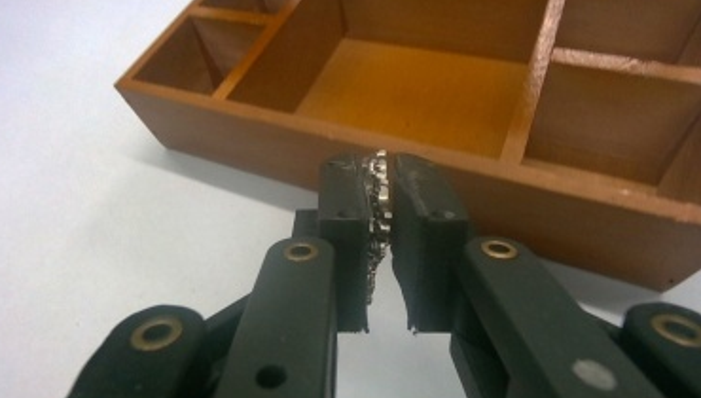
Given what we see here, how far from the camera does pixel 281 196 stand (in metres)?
0.214

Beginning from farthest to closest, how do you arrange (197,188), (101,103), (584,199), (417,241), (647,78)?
(101,103)
(197,188)
(647,78)
(584,199)
(417,241)

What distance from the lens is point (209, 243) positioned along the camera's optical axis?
206 millimetres

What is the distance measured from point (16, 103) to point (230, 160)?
0.686ft

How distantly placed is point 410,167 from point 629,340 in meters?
0.056

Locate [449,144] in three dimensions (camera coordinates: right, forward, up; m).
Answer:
(0.050, 0.209, 0.027)

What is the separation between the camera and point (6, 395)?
0.181 m

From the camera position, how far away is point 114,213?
227 millimetres

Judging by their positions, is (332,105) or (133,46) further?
(133,46)

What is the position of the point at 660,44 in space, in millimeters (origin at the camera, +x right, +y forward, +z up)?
(151, 199, 75)

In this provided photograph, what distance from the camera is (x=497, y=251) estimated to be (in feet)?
0.249

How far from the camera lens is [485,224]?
0.553 feet

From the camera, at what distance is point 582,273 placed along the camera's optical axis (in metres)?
0.168

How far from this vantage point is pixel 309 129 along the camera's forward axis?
165 millimetres

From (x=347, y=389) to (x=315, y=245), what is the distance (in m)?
0.105

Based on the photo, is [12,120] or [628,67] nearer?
[628,67]

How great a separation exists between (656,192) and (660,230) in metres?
0.065

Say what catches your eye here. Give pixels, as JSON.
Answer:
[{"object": "silvery chain", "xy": [379, 213]}]
